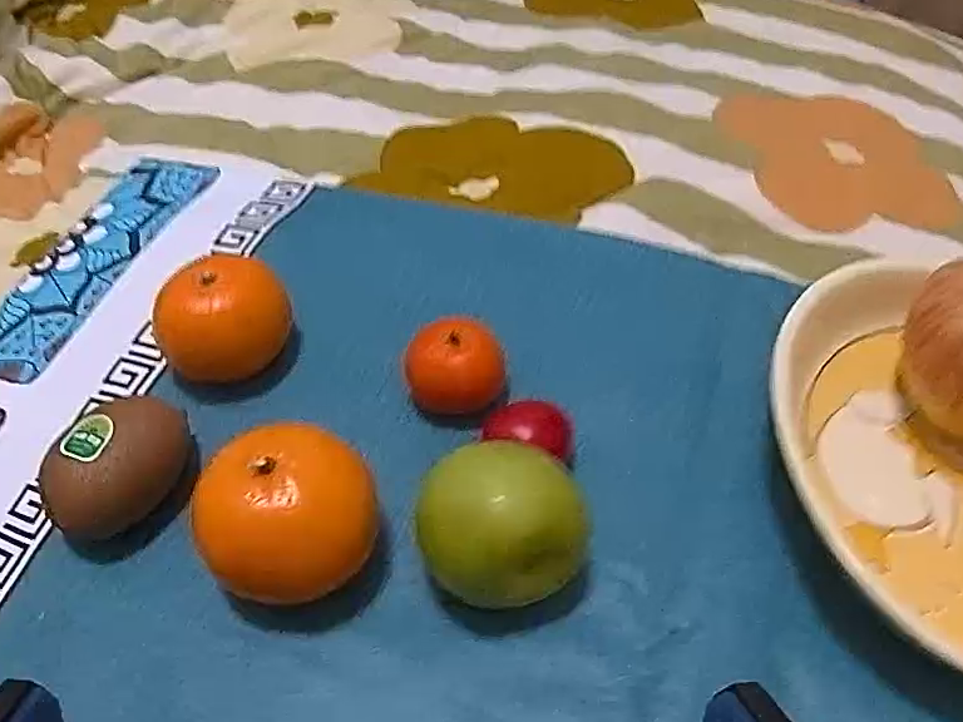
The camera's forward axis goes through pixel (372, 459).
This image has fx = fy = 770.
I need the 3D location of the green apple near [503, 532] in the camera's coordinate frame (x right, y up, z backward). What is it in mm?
(36, -16, -214)
